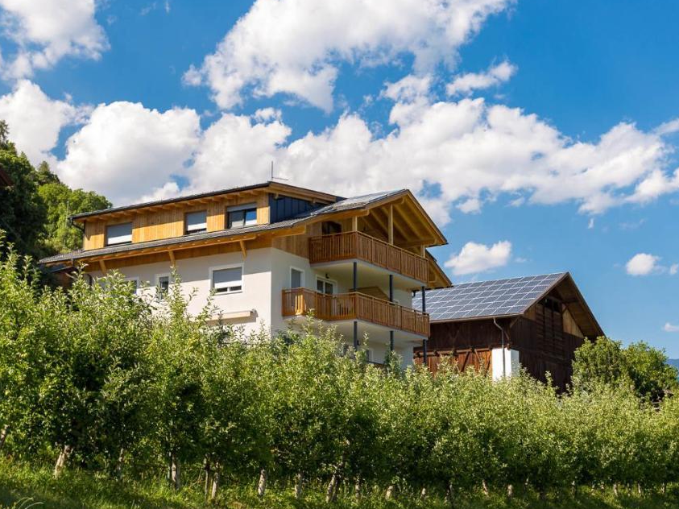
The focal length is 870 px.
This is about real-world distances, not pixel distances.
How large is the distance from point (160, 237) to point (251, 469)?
67.7 ft

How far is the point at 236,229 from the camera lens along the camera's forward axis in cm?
3360

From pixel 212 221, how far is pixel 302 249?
390 cm

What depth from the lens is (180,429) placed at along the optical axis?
1611 centimetres

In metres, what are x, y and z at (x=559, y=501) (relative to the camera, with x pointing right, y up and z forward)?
(6.71, -7.54, 26.38)

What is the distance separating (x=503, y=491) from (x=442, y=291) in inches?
1037

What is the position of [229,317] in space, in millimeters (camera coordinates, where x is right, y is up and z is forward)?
(-4122, -2387, 33148)

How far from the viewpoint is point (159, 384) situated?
15214 millimetres

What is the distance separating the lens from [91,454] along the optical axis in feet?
49.4

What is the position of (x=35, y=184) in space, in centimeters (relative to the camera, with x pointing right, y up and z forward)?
(-2053, 471, 5983)

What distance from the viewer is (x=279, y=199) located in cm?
3473

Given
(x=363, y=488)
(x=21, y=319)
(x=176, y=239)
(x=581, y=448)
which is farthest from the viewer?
(x=176, y=239)

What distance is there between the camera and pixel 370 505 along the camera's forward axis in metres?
19.7

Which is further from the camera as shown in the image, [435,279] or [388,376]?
[435,279]

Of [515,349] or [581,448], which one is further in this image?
[515,349]

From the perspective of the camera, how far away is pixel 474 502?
76.2ft

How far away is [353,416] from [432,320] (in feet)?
90.1

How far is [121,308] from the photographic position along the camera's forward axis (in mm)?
15983

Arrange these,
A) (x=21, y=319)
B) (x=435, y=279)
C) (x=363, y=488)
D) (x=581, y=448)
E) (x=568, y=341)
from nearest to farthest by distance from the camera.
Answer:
1. (x=21, y=319)
2. (x=363, y=488)
3. (x=581, y=448)
4. (x=435, y=279)
5. (x=568, y=341)

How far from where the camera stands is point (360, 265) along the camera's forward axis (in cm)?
3504

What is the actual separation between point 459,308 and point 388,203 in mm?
12399

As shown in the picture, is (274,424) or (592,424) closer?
(274,424)

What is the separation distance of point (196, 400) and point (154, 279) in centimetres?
1957
